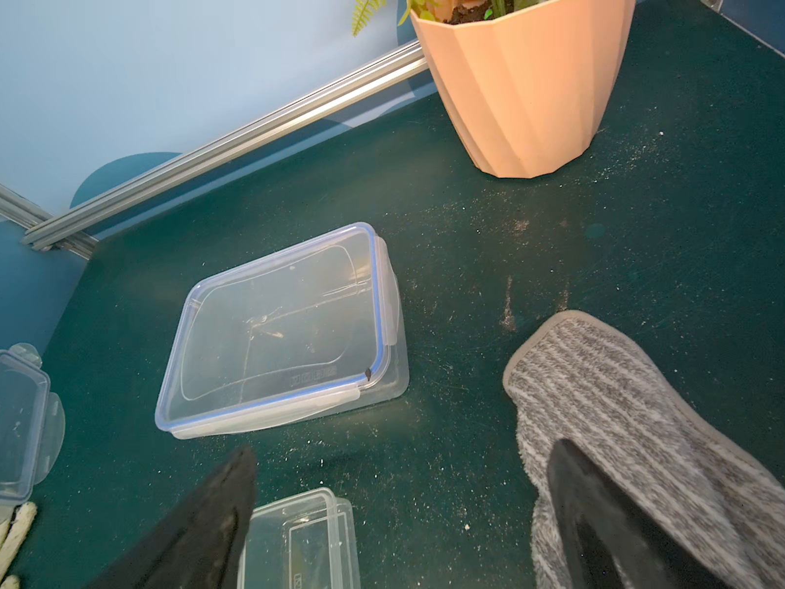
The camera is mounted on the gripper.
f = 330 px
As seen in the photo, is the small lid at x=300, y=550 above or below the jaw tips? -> In the photo, the small lid at x=300, y=550 is below the jaw tips.
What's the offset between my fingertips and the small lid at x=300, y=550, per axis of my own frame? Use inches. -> The small lid at x=300, y=550 is 3.2 inches left, 9.6 inches down and 3.8 inches forward.
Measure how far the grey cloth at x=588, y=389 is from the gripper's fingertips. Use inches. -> Around 8.5 inches, I'd say.
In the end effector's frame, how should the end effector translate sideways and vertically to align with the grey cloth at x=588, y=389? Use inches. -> In the gripper's frame, pointing the fingers straight at the grey cloth at x=588, y=389 calls for a shift of 5.8 inches right and 3.7 inches down.
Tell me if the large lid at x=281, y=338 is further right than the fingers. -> no
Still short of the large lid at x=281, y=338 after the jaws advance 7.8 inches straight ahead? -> yes
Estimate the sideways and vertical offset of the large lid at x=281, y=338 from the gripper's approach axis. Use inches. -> The alignment correction needed for the large lid at x=281, y=338 in the gripper's own frame is 5.6 inches left and 6.3 inches down.
